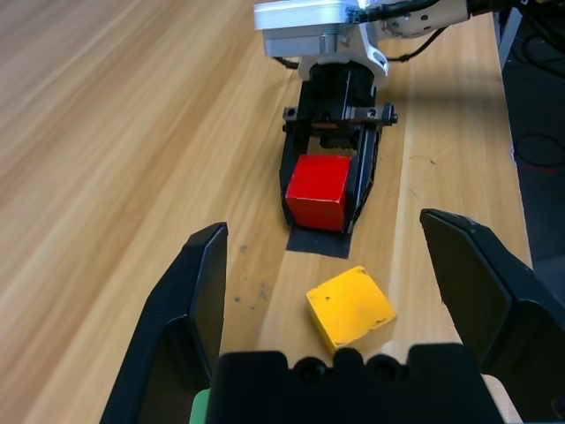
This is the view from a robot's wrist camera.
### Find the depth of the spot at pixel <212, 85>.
44.6 centimetres

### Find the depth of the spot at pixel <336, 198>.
24.4 centimetres

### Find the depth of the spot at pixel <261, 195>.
32.3 centimetres

